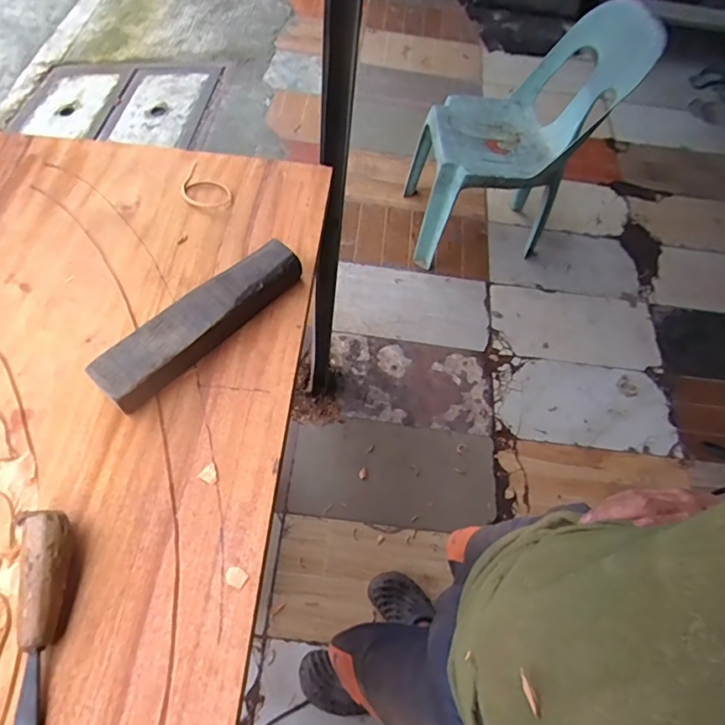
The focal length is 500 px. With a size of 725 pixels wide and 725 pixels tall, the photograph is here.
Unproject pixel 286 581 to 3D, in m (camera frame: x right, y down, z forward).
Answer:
(-0.197, 0.570, 1.298)

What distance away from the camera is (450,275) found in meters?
1.83

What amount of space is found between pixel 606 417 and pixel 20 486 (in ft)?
5.18

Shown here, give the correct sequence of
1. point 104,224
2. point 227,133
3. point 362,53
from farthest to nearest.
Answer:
point 362,53 → point 227,133 → point 104,224

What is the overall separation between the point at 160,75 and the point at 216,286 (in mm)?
2213

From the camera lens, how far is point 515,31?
7.778ft

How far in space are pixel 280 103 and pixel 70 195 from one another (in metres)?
1.67

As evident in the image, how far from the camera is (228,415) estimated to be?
53.3 cm

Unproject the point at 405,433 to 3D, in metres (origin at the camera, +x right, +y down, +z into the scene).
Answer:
(0.130, 0.217, 1.525)

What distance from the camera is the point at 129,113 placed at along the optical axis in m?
2.15

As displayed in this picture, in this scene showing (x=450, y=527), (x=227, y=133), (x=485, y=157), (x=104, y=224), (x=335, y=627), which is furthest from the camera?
(x=227, y=133)

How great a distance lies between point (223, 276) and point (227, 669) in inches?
15.43

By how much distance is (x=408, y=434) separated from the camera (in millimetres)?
1523

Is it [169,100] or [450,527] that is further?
[169,100]

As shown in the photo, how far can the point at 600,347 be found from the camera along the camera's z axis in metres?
1.74

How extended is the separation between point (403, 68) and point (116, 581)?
2.51 meters

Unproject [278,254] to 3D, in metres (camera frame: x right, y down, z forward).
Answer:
(-0.099, -0.127, 0.589)

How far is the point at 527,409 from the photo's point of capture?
160.3cm

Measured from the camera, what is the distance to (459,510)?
1446 millimetres

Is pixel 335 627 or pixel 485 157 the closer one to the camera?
pixel 335 627

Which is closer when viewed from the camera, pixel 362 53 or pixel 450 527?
pixel 450 527

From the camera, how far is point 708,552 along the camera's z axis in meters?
0.28

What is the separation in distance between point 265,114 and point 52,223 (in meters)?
1.67
